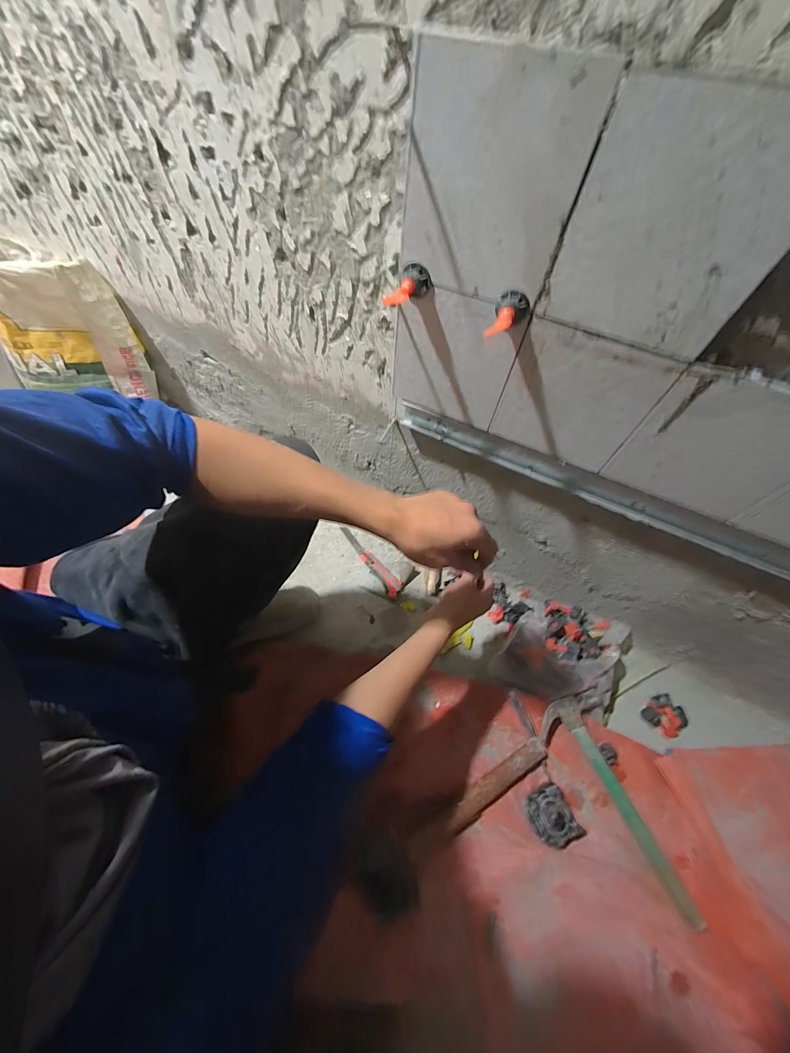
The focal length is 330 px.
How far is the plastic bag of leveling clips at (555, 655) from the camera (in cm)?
63.5
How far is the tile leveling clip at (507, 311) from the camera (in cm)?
32.0
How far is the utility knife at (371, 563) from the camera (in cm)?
75.7
